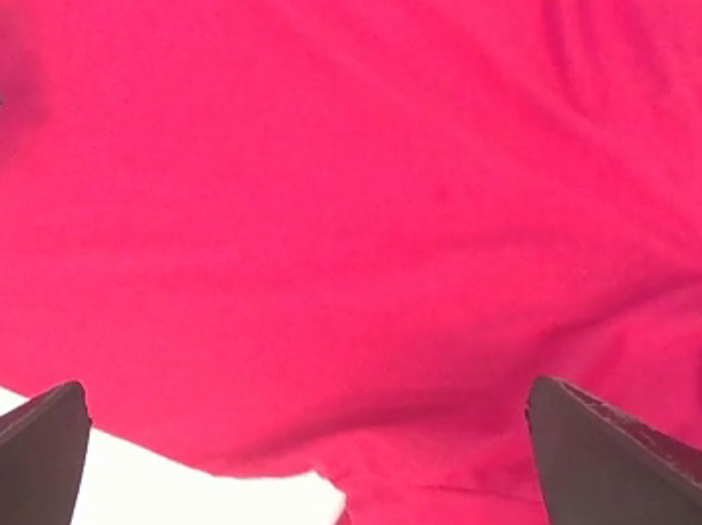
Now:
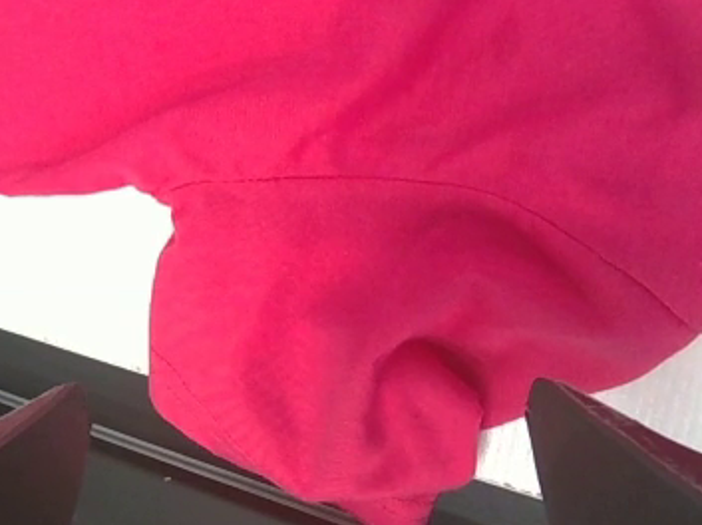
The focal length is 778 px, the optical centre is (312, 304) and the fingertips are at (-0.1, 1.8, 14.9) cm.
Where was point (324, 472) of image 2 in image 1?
out of view
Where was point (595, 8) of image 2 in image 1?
[673, 403]
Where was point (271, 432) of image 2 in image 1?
out of view
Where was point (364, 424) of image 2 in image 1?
out of view
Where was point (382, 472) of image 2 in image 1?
out of view
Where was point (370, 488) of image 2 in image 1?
out of view
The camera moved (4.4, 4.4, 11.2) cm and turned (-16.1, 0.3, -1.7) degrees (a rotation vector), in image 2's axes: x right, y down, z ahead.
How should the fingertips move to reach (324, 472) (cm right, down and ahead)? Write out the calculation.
In image 1: out of view, so can't triangulate
Depth ~ 25.5 cm
Right of the camera = (x - centre x) * depth / focal length = (324 - 312) * 25.5 / 778 = 0.4 cm
Down from the camera = (y - centre y) * depth / focal length = (472 - 304) * 25.5 / 778 = 5.5 cm
Offset = (right, down, depth) - fingertips = (0.4, 5.5, 25.5) - (-0.1, 1.8, 14.9) = (0.5, 3.7, 10.6) cm
Between the fingers? no
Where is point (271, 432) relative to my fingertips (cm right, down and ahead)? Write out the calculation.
In image 1: out of view, so can't triangulate
Depth ~ 26.6 cm
Right of the camera = (x - centre x) * depth / focal length = (271 - 312) * 26.6 / 778 = -1.4 cm
Down from the camera = (y - centre y) * depth / focal length = (432 - 304) * 26.6 / 778 = 4.4 cm
Offset = (right, down, depth) - fingertips = (-1.4, 4.4, 26.6) - (-0.1, 1.8, 14.9) = (-1.3, 2.6, 11.7) cm
Between the fingers? no
